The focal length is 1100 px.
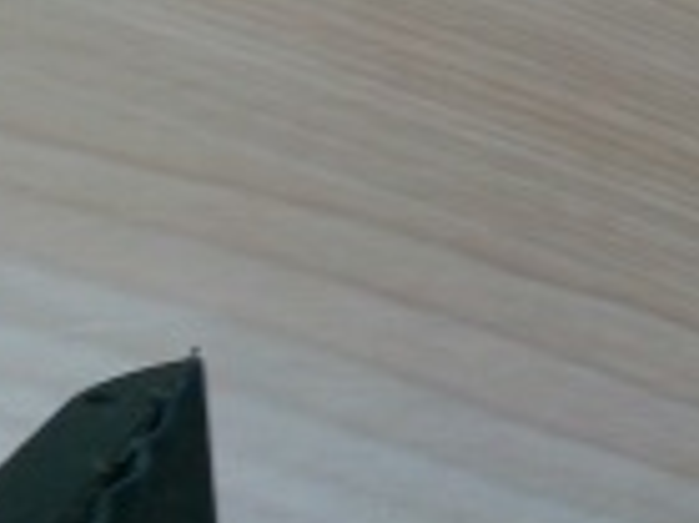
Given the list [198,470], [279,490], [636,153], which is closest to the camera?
[198,470]

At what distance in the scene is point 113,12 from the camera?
6.10 inches

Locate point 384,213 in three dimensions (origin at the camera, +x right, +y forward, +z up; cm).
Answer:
(0.5, 13.7, 0.6)

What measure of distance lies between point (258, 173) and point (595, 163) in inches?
1.69

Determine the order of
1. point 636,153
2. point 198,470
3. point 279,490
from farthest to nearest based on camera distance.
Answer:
point 636,153
point 279,490
point 198,470

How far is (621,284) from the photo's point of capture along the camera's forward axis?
5.15 inches

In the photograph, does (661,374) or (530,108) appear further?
(530,108)

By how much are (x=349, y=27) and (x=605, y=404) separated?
6.3 cm

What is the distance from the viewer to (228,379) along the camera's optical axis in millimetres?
126

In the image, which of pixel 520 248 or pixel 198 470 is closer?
pixel 198 470

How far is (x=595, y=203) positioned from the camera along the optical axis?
137 millimetres

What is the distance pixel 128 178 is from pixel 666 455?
0.07m

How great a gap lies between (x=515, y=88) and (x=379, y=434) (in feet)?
0.17

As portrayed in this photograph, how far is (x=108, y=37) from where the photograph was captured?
6.01 inches

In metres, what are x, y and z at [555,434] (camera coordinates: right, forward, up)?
(0.023, 0.121, -0.020)

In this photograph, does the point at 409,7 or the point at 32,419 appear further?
the point at 409,7

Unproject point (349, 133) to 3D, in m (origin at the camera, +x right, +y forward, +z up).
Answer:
(0.001, 0.144, 0.016)

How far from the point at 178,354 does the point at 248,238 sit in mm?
17

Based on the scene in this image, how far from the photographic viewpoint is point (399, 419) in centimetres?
12.3

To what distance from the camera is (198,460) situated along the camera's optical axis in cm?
9.0

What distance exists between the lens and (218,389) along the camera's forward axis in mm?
126

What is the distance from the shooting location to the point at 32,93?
148 mm
